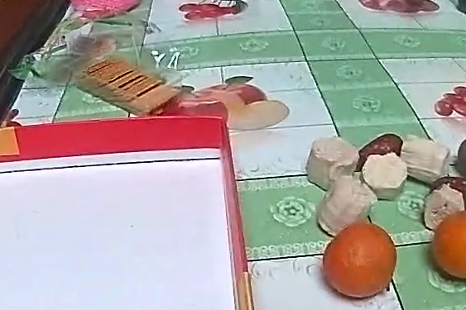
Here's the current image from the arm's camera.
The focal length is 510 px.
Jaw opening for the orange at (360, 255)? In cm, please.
3.0 cm.
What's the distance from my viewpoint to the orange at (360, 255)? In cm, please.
20.8 cm.
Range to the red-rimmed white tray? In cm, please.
23.7 cm.
